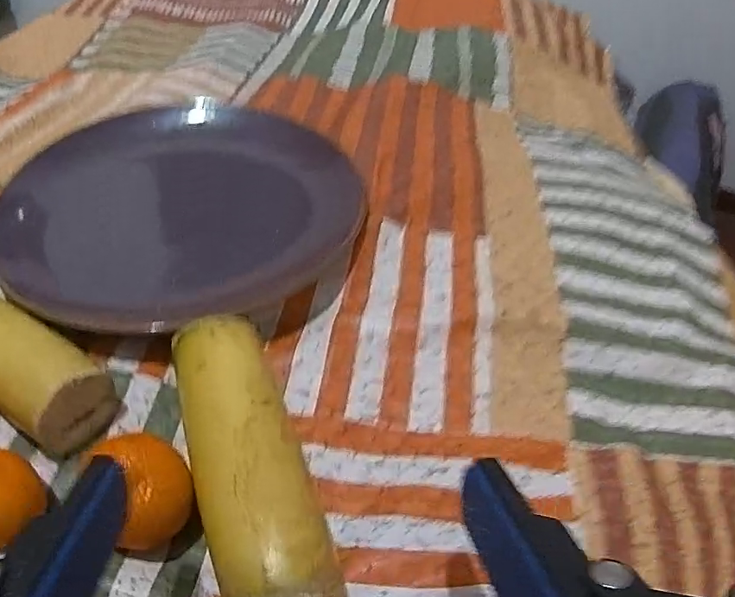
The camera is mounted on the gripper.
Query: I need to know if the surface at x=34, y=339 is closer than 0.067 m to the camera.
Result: no
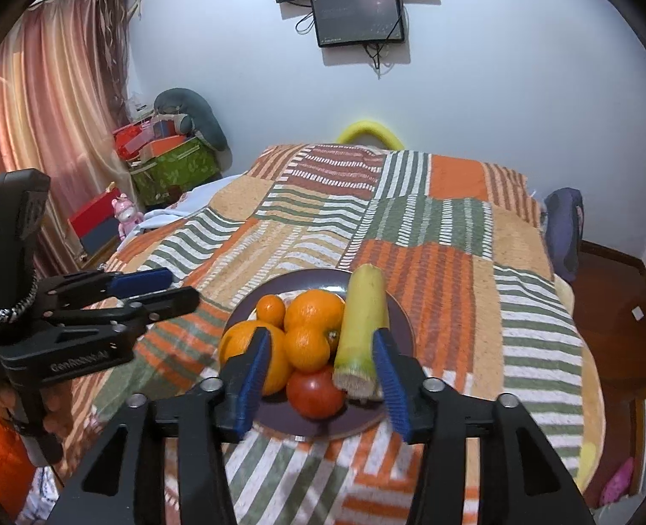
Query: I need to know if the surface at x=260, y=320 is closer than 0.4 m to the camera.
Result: yes
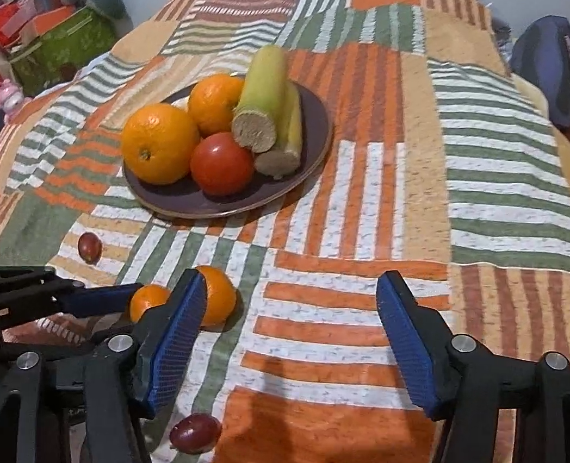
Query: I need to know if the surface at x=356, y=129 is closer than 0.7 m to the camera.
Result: yes
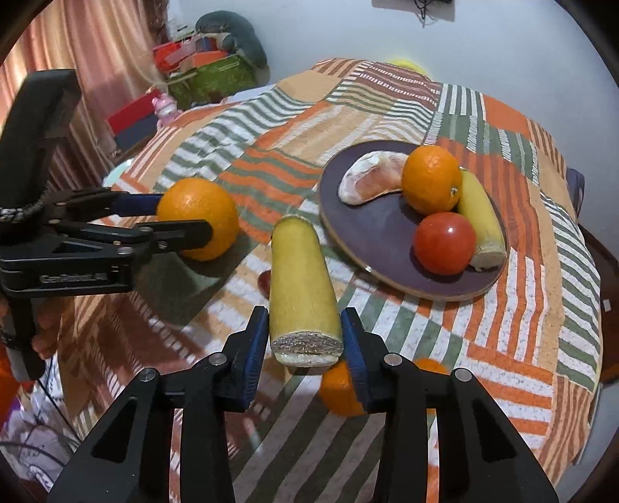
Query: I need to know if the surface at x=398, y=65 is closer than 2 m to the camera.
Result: yes
